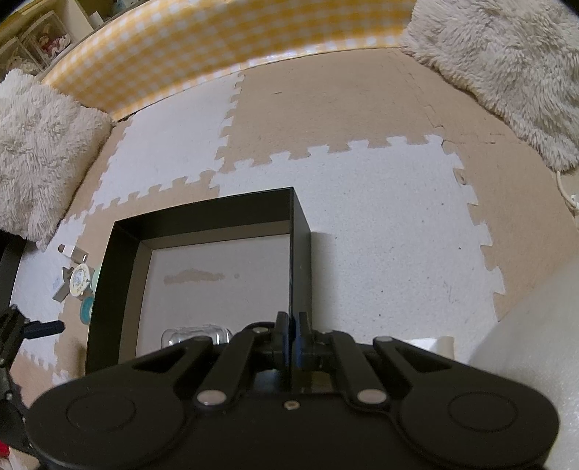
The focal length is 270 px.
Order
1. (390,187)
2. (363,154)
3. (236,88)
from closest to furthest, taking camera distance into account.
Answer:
(390,187)
(363,154)
(236,88)

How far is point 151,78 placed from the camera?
46.9 centimetres

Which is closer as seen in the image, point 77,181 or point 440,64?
point 440,64

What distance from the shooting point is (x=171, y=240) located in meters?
0.28

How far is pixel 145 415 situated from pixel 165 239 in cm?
26.0

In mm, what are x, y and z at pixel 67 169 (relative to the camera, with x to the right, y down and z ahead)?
(-458, -143, 413)

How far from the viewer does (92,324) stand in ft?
0.65

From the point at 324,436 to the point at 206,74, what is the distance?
0.61 m

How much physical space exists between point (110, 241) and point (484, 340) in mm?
347

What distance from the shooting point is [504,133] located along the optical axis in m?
0.26

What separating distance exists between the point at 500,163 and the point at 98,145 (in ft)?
2.44

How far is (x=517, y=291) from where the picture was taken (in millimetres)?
178

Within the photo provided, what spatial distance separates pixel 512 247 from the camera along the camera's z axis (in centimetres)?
19.7

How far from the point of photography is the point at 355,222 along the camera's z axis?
25.3cm

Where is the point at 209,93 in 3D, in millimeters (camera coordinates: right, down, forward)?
(-155, -277, 463)

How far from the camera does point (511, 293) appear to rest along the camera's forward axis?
0.18 meters

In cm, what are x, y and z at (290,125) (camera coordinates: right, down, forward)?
(0.1, -14.7, 34.6)

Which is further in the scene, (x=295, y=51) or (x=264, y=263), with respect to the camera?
(x=295, y=51)

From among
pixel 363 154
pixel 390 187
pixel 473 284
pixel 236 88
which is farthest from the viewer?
pixel 236 88

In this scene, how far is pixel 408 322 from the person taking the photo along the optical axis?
7.77 inches

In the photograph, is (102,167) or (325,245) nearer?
(325,245)

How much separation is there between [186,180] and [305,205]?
0.18 metres

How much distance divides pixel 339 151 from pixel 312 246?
0.401 ft
